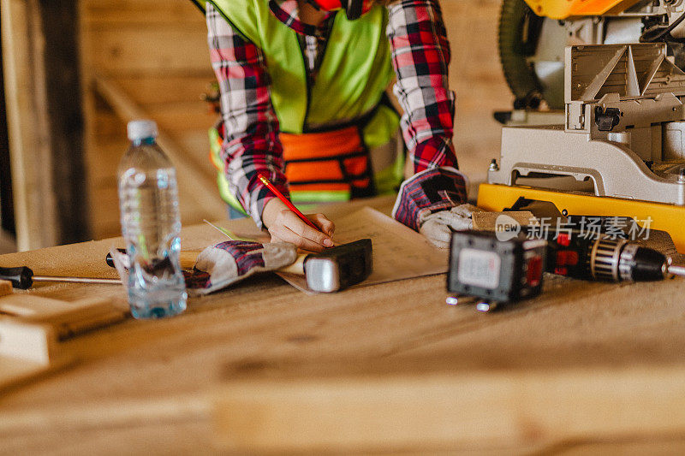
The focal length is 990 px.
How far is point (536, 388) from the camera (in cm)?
91.8
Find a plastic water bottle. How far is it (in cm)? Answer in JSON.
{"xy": [151, 225], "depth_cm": 116.9}
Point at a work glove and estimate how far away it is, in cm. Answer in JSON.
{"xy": [224, 264], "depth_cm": 120.1}
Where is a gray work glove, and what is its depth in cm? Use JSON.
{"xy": [447, 223], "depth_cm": 133.8}
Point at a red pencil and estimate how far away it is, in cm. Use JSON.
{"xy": [286, 201], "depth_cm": 138.3}
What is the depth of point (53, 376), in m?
0.988
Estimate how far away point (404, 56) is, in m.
1.537
